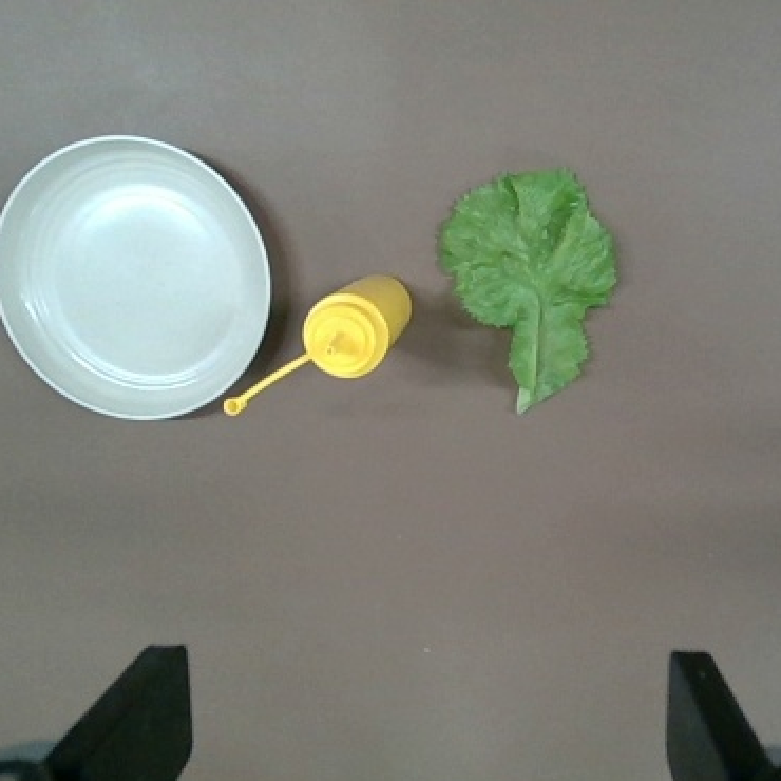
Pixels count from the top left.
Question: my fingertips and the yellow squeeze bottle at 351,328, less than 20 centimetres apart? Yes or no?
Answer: no

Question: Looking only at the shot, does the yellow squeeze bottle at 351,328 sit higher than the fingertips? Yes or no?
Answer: yes

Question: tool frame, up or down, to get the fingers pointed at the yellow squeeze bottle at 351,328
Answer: up

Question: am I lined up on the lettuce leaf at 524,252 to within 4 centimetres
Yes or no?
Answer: no

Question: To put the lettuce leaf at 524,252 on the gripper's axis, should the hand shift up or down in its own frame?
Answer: up

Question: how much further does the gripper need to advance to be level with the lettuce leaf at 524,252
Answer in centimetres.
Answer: 41.4 centimetres

